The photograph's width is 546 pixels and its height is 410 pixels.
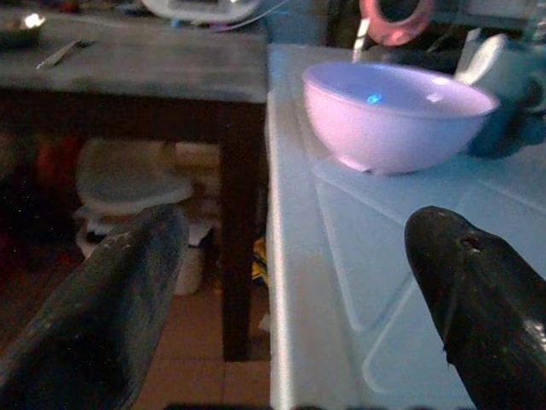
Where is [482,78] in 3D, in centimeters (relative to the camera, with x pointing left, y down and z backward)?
(-17.1, -10.4, -28.2)

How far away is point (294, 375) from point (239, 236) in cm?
47.4

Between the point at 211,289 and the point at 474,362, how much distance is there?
0.950 metres

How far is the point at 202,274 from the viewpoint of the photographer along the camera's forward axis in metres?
0.950

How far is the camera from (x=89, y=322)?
0.057 m

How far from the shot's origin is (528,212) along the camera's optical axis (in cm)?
25.7

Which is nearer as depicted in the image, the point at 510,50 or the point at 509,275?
the point at 509,275

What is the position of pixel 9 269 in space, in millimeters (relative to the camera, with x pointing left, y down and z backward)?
(683, 167, -908)

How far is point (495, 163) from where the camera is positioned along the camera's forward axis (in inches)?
12.43

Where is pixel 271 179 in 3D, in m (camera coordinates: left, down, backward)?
(0.001, -0.020, -0.273)

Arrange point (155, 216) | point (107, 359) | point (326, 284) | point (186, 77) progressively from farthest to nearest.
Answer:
1. point (186, 77)
2. point (326, 284)
3. point (155, 216)
4. point (107, 359)

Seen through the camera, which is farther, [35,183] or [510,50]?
[35,183]

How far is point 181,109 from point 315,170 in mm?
247

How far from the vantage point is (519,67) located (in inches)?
10.35

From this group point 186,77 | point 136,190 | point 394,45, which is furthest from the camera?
point 136,190

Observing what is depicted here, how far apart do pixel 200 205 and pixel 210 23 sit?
1.399ft

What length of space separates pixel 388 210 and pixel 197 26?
639 millimetres

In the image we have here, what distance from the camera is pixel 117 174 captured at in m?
0.919

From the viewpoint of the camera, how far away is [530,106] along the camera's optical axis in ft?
0.883

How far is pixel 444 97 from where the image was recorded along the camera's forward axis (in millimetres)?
305

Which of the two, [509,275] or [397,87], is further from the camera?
[397,87]

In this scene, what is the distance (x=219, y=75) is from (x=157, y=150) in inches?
23.62

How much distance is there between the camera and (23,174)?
96.1cm
